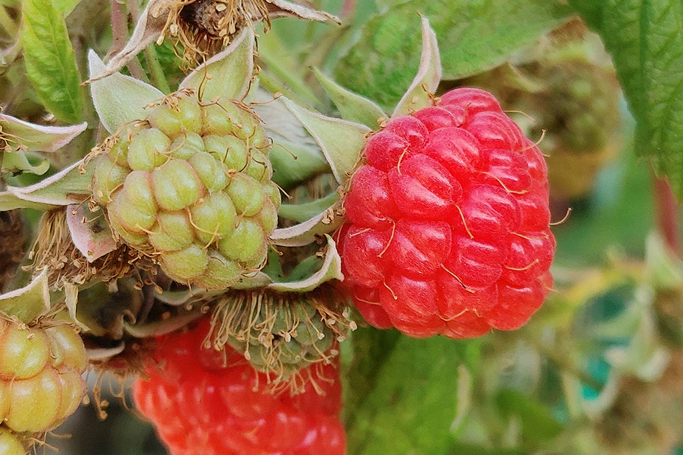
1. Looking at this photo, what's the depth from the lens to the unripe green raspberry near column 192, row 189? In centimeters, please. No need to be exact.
10 cm
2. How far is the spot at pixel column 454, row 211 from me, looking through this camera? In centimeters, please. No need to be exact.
11 cm
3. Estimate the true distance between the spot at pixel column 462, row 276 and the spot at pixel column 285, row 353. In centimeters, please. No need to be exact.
2 cm
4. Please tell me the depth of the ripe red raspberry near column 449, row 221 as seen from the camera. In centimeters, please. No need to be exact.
11 cm
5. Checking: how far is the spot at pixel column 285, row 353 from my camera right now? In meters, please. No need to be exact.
0.11 m
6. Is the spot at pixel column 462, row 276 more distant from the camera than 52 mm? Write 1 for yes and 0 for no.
1
